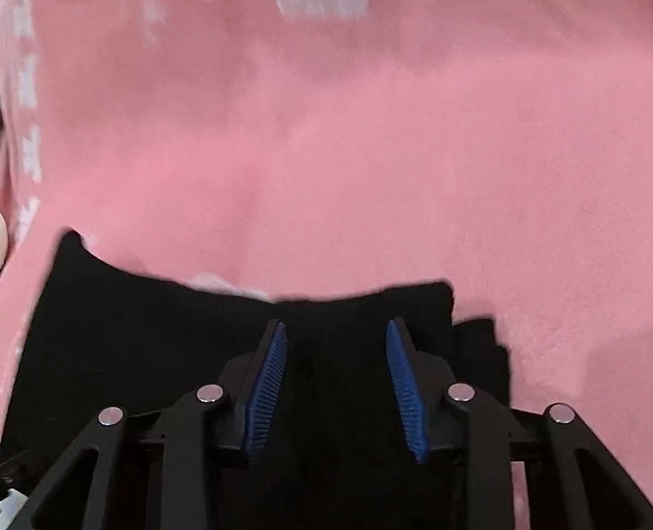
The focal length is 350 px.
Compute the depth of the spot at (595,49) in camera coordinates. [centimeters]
23.0 centimeters
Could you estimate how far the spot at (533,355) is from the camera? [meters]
0.139 meters
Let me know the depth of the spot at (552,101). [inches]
8.5 inches
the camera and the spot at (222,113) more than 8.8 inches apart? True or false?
true
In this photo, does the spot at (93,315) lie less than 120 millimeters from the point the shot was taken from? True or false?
false
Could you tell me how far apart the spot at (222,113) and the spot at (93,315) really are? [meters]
0.285 meters
